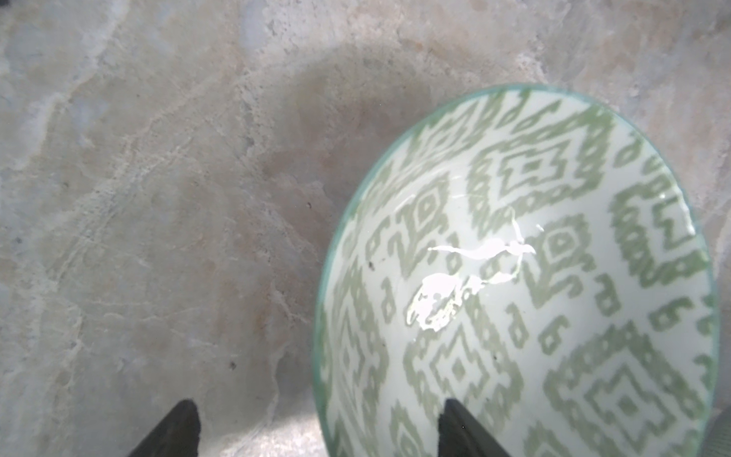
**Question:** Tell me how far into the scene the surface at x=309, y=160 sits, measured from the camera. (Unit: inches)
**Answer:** 5.0 inches

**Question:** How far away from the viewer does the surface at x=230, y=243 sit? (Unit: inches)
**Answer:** 4.6 inches

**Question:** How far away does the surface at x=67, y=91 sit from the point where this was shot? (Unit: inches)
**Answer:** 3.8 inches

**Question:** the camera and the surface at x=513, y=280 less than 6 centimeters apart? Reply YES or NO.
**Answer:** NO

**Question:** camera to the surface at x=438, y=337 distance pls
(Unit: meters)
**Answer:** 0.135 meters

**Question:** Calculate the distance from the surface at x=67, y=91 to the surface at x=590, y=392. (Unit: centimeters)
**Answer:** 19.7 centimeters

